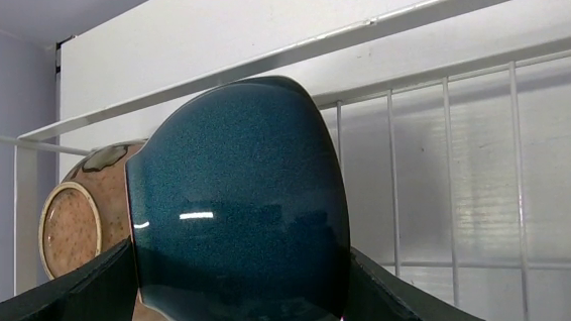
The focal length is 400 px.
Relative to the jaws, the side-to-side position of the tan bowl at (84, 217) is 10 cm to the left.
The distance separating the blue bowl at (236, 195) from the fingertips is 3 cm.
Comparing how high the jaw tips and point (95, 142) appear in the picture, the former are lower.
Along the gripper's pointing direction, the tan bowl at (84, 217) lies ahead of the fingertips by 6 cm.
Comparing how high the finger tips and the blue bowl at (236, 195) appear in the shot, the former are lower.
